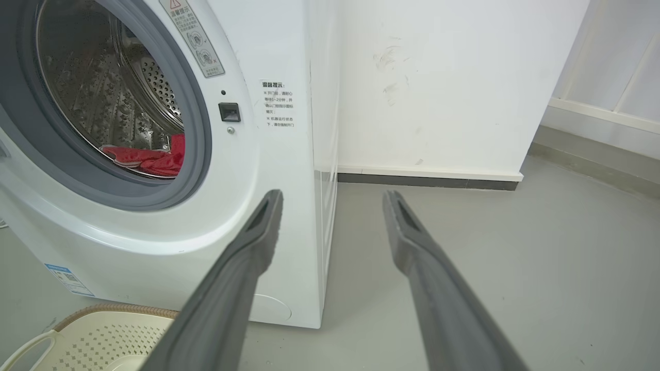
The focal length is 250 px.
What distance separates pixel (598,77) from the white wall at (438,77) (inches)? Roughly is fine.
Somewhere around 34 inches.
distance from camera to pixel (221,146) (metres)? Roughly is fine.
0.32 metres, roughly.
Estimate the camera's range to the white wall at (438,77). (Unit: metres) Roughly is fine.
The depth is 0.77 metres.
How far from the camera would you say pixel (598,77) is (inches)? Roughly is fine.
Approximately 40 inches.
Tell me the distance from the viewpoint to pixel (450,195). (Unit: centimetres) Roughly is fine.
Its depth is about 95 centimetres.
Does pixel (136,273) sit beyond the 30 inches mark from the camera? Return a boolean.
False
